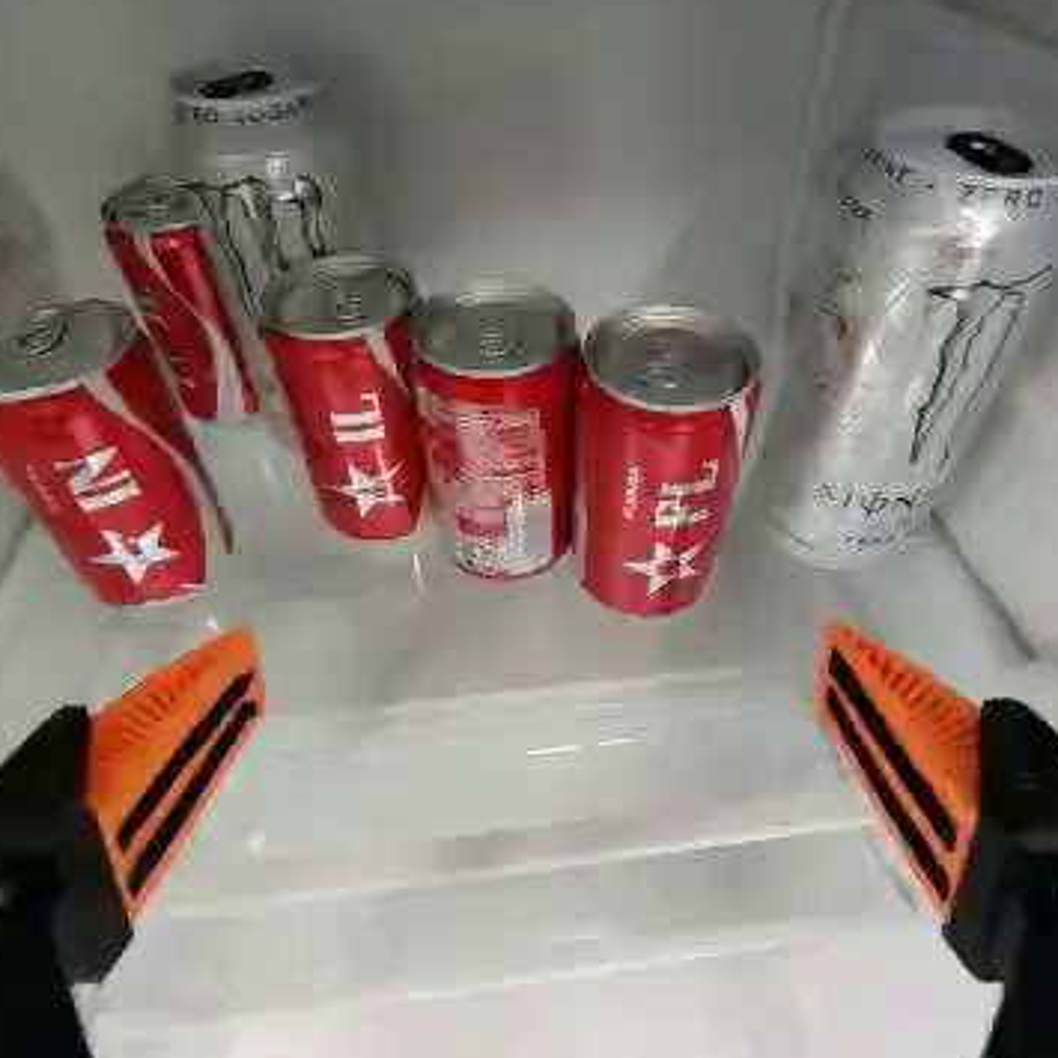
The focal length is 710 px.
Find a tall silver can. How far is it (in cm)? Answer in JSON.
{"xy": [928, 341], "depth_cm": 20.8}
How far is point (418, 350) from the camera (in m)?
0.23
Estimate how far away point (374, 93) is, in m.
0.32
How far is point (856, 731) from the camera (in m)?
0.16
